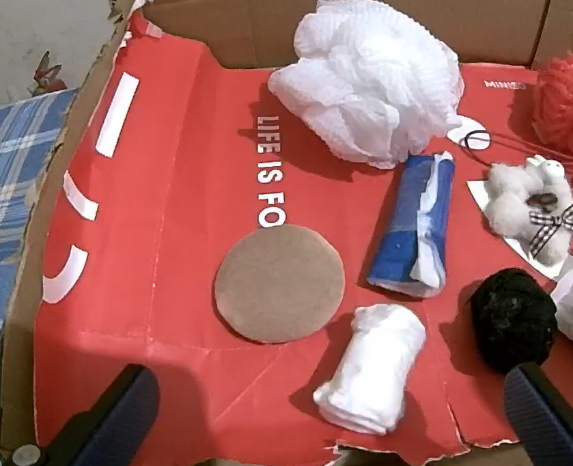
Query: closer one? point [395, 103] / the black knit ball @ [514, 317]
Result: The black knit ball @ [514, 317].
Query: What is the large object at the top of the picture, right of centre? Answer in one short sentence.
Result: It is a white mesh bath pouf.
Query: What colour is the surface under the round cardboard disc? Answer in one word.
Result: Red
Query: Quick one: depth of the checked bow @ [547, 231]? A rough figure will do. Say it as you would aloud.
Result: Seventeen centimetres.
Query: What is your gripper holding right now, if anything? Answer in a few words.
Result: Nothing, it's empty.
